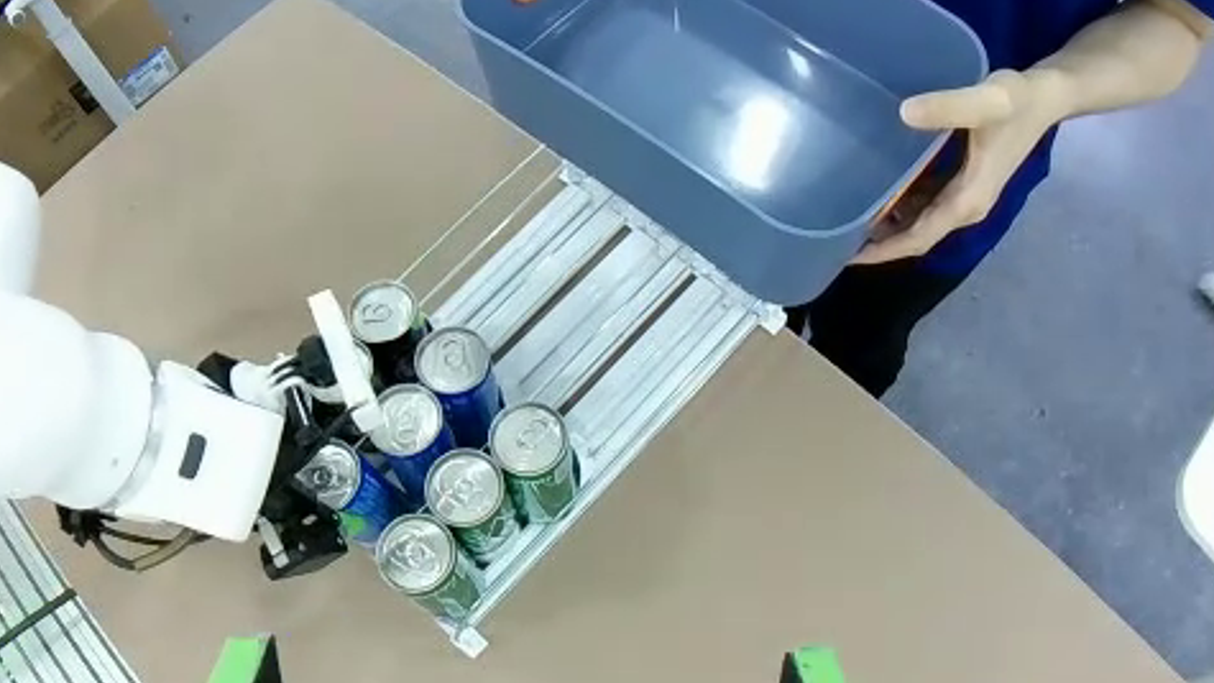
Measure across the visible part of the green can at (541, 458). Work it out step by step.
Physical span ≈ 4.6 cm
Opposite edges: (506, 476), (570, 444)
Apparent span = √((570 − 506)² + (476 − 444)²) = 72 px
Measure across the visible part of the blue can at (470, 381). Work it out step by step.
Physical span ≈ 4.2 cm
Opposite edges: (440, 400), (492, 368)
Apparent span = √((492 − 440)² + (400 − 368)²) = 61 px
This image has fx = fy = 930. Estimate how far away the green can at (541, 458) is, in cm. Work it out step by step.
Distance from the camera = focal length × physical span / apparent span = 930 × 4.6 / 72 = 59.4 cm
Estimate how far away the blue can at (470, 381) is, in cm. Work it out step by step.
Distance from the camera = focal length × physical span / apparent span = 930 × 4.2 / 61 = 64.0 cm
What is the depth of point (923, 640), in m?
0.650
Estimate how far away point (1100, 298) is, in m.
1.636
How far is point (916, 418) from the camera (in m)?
1.611
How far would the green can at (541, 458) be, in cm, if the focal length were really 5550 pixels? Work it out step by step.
Distance from the camera = focal length × physical span / apparent span = 5550 × 4.6 / 72 = 354.6 cm
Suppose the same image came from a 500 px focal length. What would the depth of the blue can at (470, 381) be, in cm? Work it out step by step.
Distance from the camera = focal length × physical span / apparent span = 500 × 4.2 / 61 = 34.4 cm
